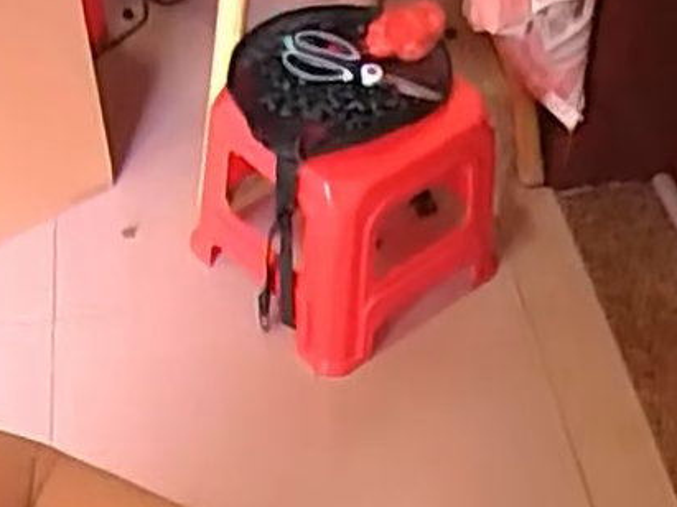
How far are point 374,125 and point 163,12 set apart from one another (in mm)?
835

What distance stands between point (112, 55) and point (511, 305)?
81.7cm

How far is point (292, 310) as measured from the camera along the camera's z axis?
4.480 ft

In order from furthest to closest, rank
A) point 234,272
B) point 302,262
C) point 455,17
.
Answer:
point 455,17, point 234,272, point 302,262

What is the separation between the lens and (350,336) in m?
1.346

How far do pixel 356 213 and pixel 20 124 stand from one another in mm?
544

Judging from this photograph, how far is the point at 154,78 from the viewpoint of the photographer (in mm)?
1835

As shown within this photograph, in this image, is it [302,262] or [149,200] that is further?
[149,200]

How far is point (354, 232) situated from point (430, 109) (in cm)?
17.9

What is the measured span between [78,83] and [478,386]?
652 millimetres

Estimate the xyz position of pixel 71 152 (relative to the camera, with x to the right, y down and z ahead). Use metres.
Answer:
(-0.369, -0.140, 1.535)

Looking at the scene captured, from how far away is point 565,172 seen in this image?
1.669 metres

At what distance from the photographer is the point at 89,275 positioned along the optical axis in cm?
151.2

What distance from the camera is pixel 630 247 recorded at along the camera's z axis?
1.515 metres

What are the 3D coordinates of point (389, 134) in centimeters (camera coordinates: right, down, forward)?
(5.7, -13.2, 124.4)

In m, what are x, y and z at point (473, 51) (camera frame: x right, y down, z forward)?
(0.207, -0.310, 1.729)

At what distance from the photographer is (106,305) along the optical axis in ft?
4.846

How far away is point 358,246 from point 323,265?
59mm

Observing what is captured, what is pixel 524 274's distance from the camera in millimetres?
1439

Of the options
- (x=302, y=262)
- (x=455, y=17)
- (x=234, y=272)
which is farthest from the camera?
(x=455, y=17)

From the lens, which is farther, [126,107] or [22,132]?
[126,107]

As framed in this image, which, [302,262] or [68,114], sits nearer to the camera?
[302,262]

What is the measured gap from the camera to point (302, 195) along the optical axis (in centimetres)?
124.3
